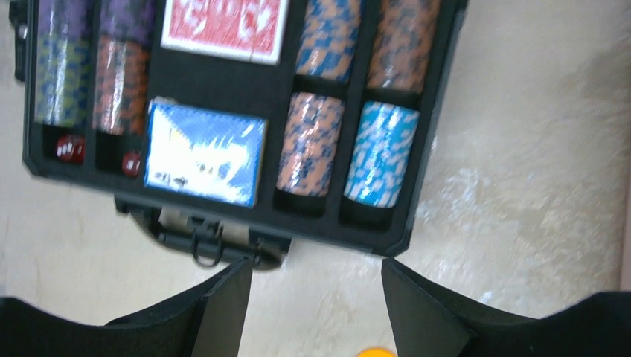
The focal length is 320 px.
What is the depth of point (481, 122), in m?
0.274
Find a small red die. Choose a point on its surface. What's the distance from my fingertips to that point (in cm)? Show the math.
Where the fingertips would meet: pixel (316, 262), depth: about 14.6 cm
Small red die: pixel (71, 144), depth: about 27.5 cm
Forward = object depth - fingertip depth = 27.5 - 14.6 = 12.9 cm
Right of the fingertips: about -21.3 cm
Down from the fingertips: about -6.9 cm
Straight-line distance = sqrt(forward^2 + right^2 + down^2) = sqrt(12.9^2 + (-21.3)^2 + (-6.9)^2) = 25.8 cm
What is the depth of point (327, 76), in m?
0.219
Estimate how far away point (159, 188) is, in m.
0.261
